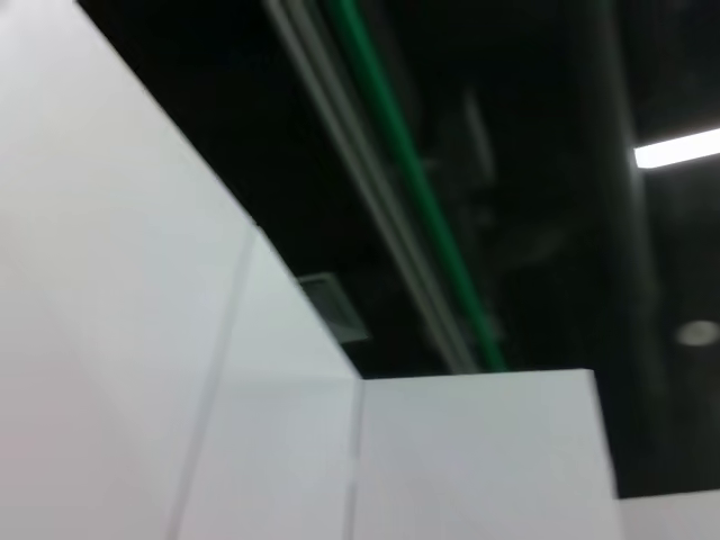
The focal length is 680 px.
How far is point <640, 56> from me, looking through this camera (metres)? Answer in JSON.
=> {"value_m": 2.548}
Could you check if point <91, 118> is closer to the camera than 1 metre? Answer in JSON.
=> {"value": true}
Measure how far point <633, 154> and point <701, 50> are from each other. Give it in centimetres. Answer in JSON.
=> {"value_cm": 47.2}
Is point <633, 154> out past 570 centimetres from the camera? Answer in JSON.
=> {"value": false}
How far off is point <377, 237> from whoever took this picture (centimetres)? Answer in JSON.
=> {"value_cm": 296.1}
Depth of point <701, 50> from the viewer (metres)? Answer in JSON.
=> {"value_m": 2.507}
